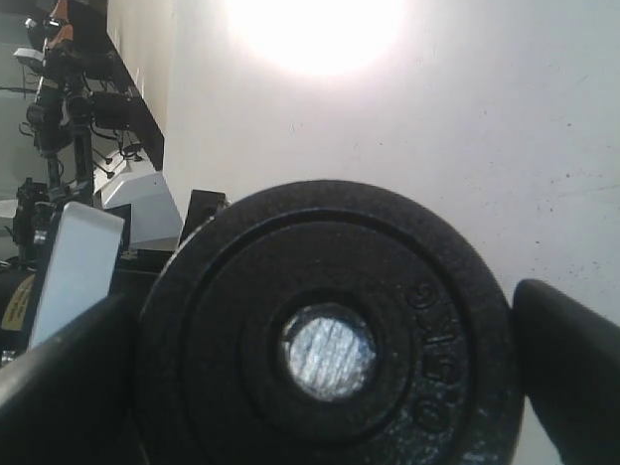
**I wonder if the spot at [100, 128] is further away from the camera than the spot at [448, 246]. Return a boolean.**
True

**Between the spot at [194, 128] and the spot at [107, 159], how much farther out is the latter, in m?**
Around 1.003 m.

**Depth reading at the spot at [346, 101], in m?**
Around 0.364 m.

